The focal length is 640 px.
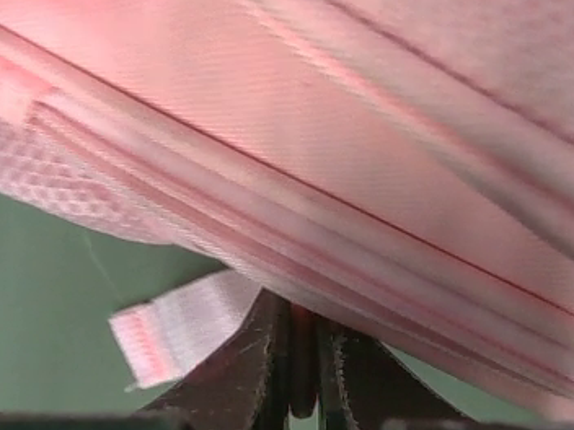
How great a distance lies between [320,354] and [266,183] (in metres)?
0.04

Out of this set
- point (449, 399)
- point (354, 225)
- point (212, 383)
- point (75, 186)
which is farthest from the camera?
point (449, 399)

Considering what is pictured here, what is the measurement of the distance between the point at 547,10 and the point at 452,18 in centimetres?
1.4

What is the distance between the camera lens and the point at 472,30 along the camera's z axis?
0.303ft

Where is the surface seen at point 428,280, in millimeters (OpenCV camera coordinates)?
(26, 12, 116)

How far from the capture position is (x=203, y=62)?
11.8 cm

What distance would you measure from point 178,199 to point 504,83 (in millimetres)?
65

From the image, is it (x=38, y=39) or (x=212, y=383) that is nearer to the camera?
(x=212, y=383)

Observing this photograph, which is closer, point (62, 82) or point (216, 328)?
point (62, 82)

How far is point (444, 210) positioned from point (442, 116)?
0.02 metres

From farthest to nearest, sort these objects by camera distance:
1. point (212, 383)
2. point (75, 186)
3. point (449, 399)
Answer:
point (449, 399) > point (75, 186) > point (212, 383)

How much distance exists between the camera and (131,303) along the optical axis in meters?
0.22

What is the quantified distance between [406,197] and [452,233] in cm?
1.1

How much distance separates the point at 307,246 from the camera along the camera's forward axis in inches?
4.71

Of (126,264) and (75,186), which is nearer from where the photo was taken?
(75,186)

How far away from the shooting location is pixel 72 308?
0.743 feet

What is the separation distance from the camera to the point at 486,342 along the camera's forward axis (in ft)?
0.39

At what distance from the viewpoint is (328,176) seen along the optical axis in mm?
117

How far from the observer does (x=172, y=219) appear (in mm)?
130

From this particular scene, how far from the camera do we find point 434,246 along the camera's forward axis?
0.12 m

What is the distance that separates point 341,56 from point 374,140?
0.02 m

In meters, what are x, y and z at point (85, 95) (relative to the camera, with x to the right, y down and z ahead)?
(-0.038, -0.023, 0.124)

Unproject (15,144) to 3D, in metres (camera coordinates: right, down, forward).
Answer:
(-0.060, -0.016, 0.145)
